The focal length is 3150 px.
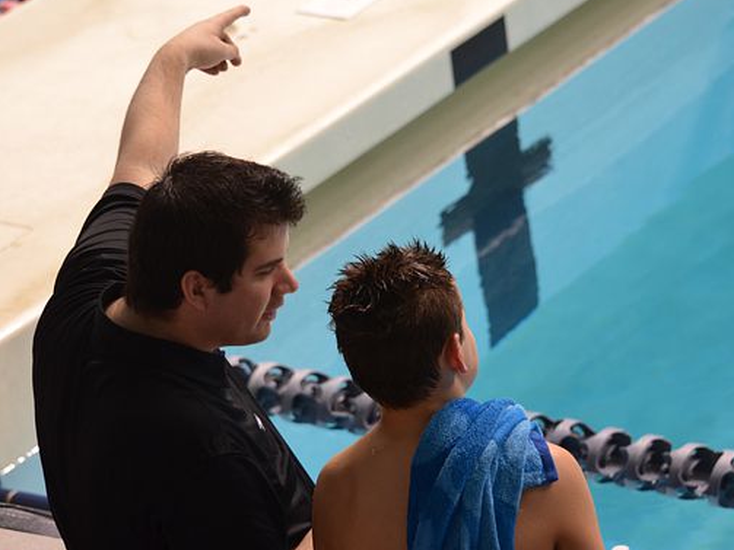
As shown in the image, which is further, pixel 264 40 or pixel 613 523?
pixel 264 40

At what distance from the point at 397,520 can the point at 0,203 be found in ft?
13.0

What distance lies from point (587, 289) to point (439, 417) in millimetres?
5044

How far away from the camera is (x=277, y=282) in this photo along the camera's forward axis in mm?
3677

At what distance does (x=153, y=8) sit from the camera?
9.25 meters

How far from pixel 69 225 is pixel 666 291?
2029 millimetres

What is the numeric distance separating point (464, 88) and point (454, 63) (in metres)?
0.69

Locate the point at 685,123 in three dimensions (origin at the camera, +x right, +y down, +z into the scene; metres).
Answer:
(0.97, -0.46, 9.63)

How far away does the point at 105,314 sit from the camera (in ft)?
12.4

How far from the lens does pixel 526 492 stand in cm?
339

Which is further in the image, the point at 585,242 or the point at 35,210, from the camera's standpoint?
the point at 585,242

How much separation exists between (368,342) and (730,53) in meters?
6.87

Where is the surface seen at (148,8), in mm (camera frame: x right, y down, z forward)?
(-643, -785, 9269)

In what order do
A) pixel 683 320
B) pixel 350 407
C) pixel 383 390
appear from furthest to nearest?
pixel 683 320 > pixel 350 407 > pixel 383 390

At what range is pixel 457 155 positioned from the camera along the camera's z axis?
28.5 feet

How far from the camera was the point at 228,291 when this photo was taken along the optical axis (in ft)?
11.7

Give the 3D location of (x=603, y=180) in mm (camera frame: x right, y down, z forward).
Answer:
(683, -274, 9113)

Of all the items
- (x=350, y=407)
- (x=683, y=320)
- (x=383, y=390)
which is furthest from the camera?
(x=683, y=320)

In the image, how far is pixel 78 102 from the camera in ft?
27.1

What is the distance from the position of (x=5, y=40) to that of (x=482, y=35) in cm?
150

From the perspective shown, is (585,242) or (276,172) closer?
(276,172)

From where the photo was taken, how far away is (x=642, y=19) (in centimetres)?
992

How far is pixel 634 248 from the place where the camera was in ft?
28.7
